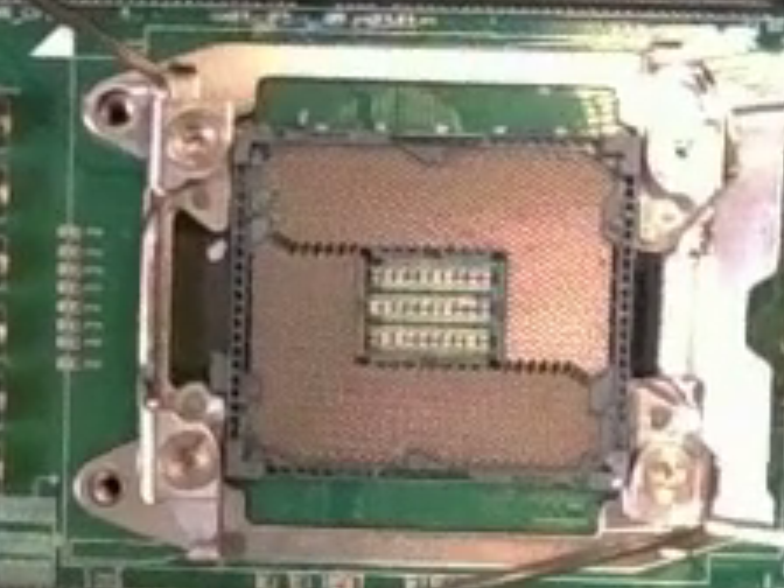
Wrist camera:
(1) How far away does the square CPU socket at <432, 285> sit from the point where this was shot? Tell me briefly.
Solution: Maybe 205mm.
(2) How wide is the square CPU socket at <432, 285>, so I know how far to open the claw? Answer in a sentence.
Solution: I'd estimate 58mm.
